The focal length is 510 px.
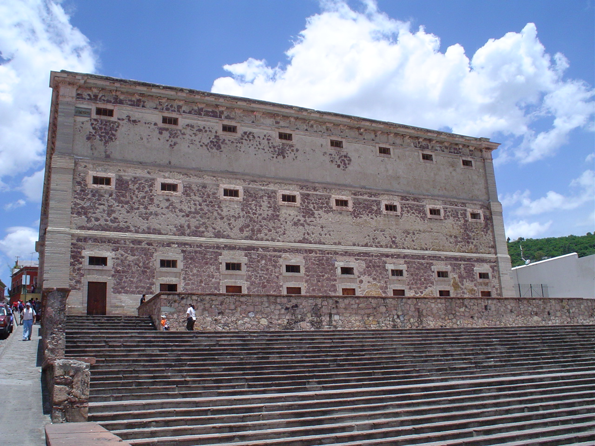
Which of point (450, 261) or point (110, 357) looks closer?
point (110, 357)

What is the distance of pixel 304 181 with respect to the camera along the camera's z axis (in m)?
23.0

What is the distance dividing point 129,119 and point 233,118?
4381mm

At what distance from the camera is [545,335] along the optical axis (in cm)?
1620

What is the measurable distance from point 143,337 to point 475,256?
18.5m

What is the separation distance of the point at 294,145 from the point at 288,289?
262 inches

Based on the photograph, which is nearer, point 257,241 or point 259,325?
point 259,325

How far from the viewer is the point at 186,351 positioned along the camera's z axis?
1130cm

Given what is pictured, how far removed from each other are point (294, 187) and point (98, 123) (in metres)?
8.50

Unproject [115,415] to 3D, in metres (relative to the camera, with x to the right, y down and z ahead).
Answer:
(-2.79, 2.96, 7.82)

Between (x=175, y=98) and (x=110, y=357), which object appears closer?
(x=110, y=357)

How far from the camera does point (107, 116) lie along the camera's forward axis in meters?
20.2

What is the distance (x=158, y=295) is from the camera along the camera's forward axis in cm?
1473

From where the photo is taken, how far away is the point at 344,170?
24031mm

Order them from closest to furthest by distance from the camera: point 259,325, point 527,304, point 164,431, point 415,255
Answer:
point 164,431 → point 259,325 → point 527,304 → point 415,255

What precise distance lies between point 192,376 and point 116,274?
10.0m

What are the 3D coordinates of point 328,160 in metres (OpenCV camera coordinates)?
(1.45, -2.93, 23.80)

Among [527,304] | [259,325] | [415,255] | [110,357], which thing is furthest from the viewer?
[415,255]

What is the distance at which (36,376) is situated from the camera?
37.5 feet

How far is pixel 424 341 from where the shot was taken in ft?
46.2

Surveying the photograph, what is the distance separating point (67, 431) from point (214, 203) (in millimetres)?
14580

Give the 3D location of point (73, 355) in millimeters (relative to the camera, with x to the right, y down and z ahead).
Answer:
(-4784, 2821, 10836)

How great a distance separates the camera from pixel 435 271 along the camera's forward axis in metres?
24.3
